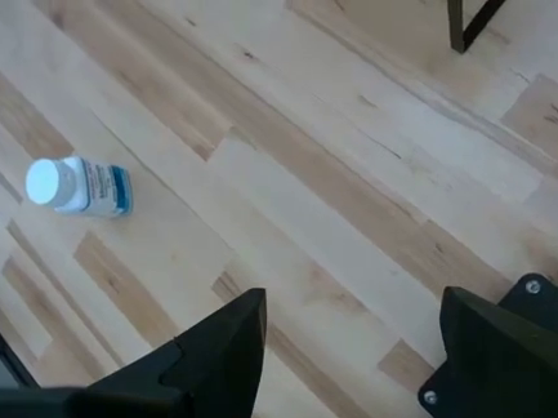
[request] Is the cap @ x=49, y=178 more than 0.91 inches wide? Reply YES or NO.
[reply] YES
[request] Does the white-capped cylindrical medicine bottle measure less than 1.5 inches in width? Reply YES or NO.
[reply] NO
